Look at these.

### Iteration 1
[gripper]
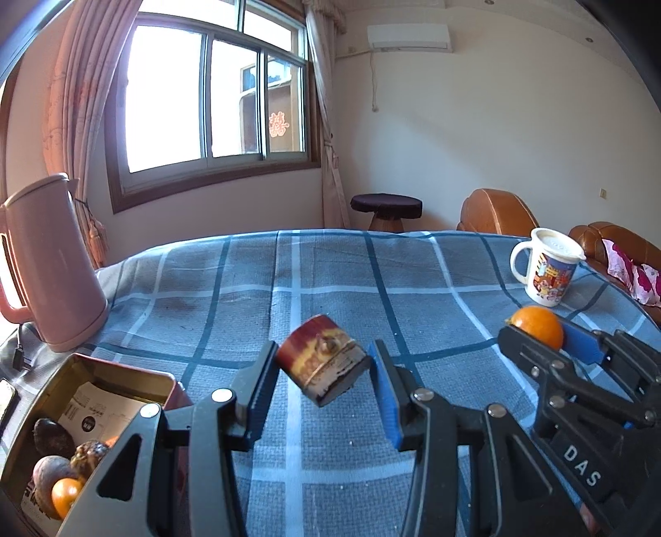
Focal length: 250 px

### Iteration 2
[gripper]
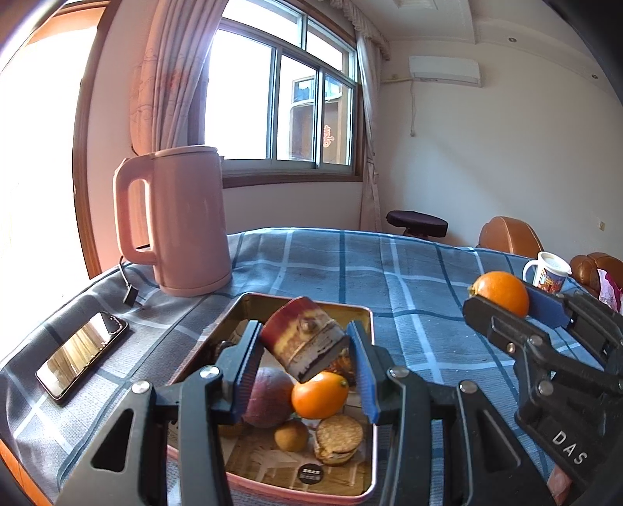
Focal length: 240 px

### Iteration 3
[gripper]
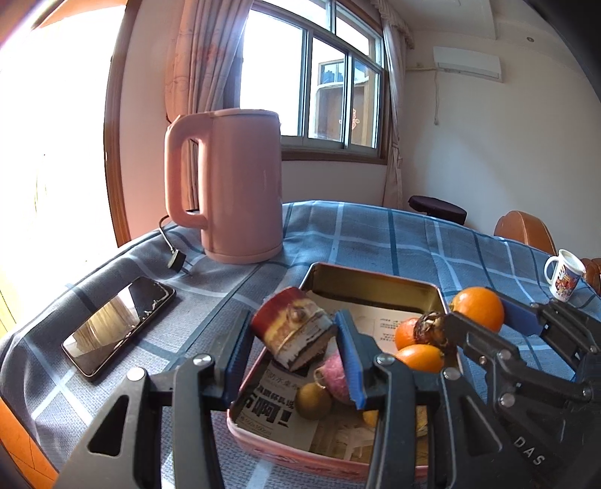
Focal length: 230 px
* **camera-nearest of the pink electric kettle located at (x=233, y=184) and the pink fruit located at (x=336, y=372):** pink fruit
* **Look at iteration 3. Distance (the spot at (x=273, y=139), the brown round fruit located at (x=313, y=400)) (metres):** 0.32
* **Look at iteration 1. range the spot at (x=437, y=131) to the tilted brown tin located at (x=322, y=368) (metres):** 2.45
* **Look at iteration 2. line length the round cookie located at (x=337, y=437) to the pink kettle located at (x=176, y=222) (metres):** 0.33
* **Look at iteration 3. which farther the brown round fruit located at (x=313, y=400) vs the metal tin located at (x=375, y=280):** metal tin
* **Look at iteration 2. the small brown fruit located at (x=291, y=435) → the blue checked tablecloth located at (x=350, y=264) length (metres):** 0.32
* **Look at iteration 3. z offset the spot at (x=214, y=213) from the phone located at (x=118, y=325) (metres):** 0.12
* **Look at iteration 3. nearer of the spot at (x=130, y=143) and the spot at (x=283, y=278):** spot at (x=283, y=278)
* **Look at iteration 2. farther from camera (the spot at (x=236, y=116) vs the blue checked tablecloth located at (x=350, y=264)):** spot at (x=236, y=116)
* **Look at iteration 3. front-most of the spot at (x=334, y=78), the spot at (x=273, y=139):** spot at (x=273, y=139)
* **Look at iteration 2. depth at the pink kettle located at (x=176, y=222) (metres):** 0.31
